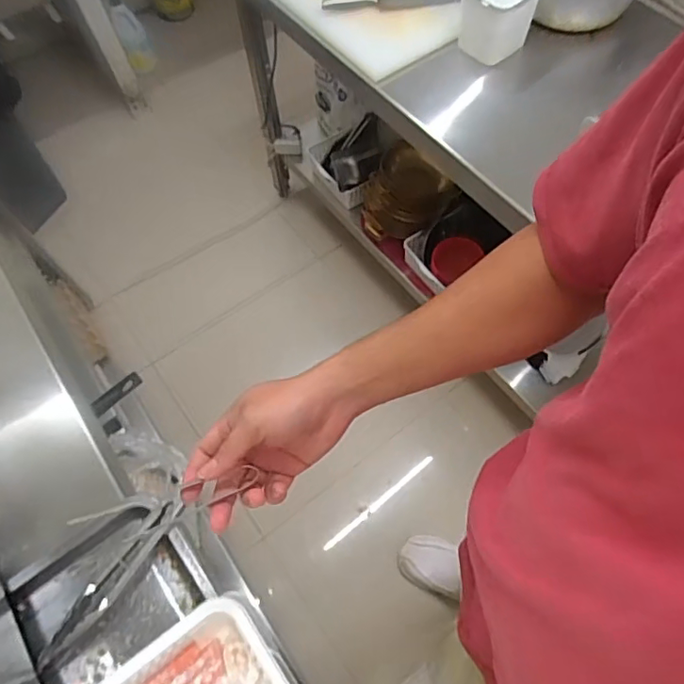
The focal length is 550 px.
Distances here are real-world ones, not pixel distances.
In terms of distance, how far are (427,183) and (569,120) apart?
0.399m

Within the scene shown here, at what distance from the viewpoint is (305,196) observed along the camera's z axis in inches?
72.44

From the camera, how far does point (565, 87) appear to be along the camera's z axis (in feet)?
3.304

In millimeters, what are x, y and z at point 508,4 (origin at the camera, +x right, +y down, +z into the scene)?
(299, -605, 926)

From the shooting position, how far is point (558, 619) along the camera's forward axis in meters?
0.299

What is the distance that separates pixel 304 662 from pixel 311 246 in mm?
1210

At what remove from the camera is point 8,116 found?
1616mm

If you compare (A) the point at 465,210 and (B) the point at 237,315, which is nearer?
(A) the point at 465,210

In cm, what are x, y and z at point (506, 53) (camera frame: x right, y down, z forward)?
(31.0, -54.3, 97.6)

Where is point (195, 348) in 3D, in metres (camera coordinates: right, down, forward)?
(-0.471, 0.012, 1.822)

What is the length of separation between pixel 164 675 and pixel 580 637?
44.9 cm

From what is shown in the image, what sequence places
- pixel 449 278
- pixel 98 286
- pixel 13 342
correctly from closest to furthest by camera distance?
1. pixel 13 342
2. pixel 449 278
3. pixel 98 286

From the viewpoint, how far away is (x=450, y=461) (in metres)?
1.707

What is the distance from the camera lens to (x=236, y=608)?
1.838 feet

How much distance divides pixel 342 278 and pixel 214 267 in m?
0.434

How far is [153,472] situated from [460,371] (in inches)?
26.37

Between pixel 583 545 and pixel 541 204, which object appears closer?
pixel 583 545

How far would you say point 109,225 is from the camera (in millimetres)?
2127

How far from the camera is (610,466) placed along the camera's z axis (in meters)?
0.269

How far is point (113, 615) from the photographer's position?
0.628 metres

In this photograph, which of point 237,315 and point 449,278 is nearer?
point 449,278

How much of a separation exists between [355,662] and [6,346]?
108.2cm

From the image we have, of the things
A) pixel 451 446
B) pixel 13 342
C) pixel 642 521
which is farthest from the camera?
pixel 451 446
